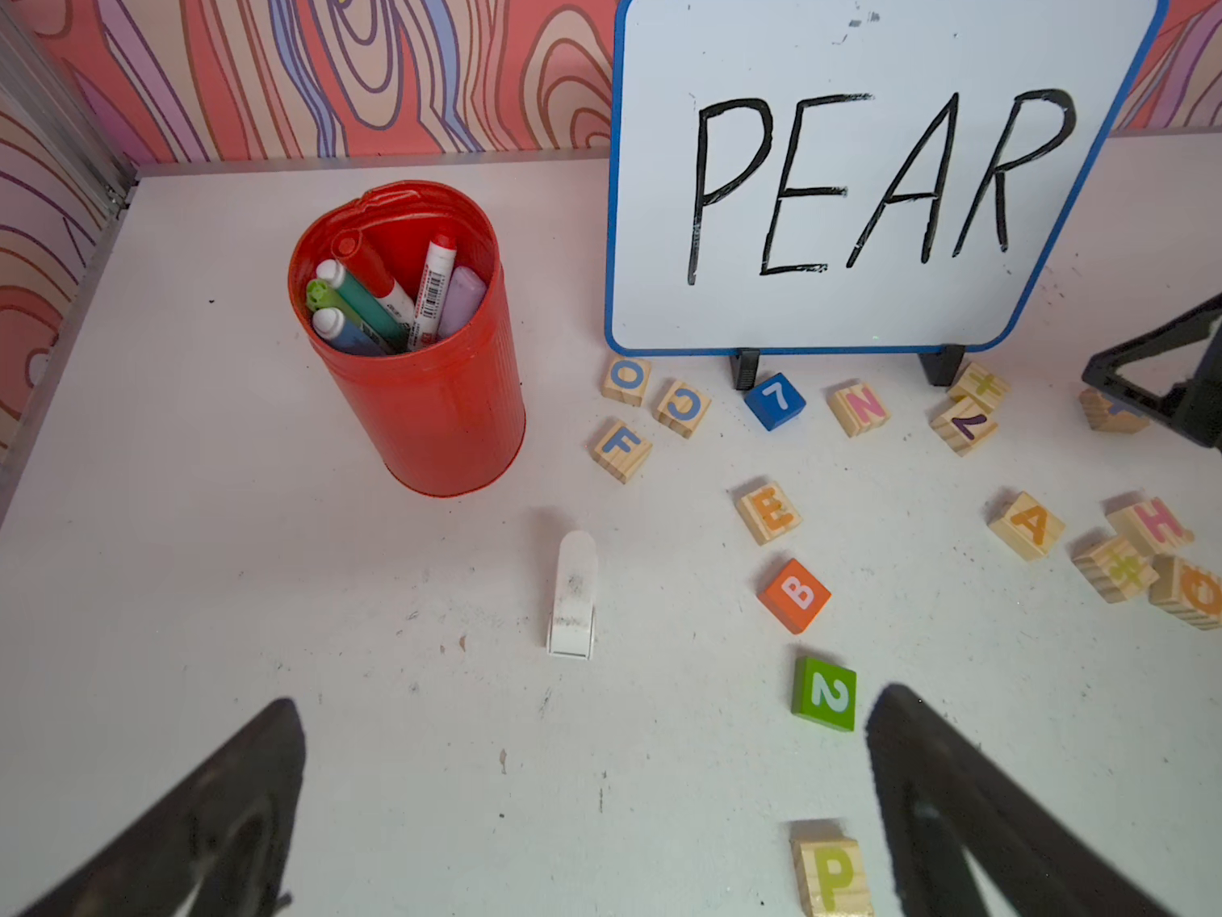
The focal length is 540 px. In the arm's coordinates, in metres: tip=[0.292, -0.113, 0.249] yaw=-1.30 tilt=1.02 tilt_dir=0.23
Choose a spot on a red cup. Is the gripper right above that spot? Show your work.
Red cup: at (435, 400)
Where the gripper would land: (540, 762)
Error right in the image ≈ -0.056 m
Error up in the image ≈ 0.141 m
Image right, in the arm's axes = (cos(yaw), sin(yaw)) = (cos(-1.30), sin(-1.30)) = (0.267, -0.964)
Image up, in the arm's axes = (-sin(yaw), cos(yaw)) = (0.964, 0.267)
Move = error right × image right + error up × image up = -0.056 × (0.267, -0.964) + 0.141 × (0.964, 0.267) = (0.121, 0.092) m
Target = tip + move = (0.292, -0.113) + (0.121, 0.092) = (0.413, -0.021) m
Length of the move = √(0.121² + 0.092²) = 0.152 m
Lined up (within 0.02 m)? 0.152 ≥ 0.02, so no
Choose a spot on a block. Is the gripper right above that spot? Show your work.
Block: at (1027, 525)
Where the gripper would land: (540, 762)
Error right in the image ≈ 0.312 m
Error up in the image ≈ 0.122 m
Image right, in the arm's axes = (cos(yaw), sin(yaw)) = (cos(-1.30), sin(-1.30)) = (0.267, -0.964)
Image up, in the arm's axes = (-sin(yaw), cos(yaw)) = (0.964, 0.267)
Move = error right × image right + error up × image up = 0.312 × (0.267, -0.964) + 0.122 × (0.964, 0.267) = (0.201, -0.268) m
Target = tip + move = (0.292, -0.113) + (0.201, -0.268) = (0.493, -0.381) m
Length of the move = √(0.201² + (-0.268)²) = 0.335 m
Lined up (within 0.02 m)? 0.335 ≥ 0.02, so no
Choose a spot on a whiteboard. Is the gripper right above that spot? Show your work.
Whiteboard: at (774, 249)
Where the gripper would land: (540, 762)
Error right in the image ≈ 0.150 m
Error up in the image ≈ 0.275 m
Image right, in the arm's axes = (cos(yaw), sin(yaw)) = (cos(-1.30), sin(-1.30)) = (0.267, -0.964)
Image up, in the arm's axes = (-sin(yaw), cos(yaw)) = (0.964, 0.267)
Move = error right × image right + error up × image up = 0.150 × (0.267, -0.964) + 0.275 × (0.964, 0.267) = (0.305, -0.071) m
Target = tip + move = (0.292, -0.113) + (0.305, -0.071) = (0.597, -0.184) m
Length of the move = √(0.305² + (-0.071)²) = 0.313 m
Lined up (within 0.02 m)? 0.313 ≥ 0.02, so no
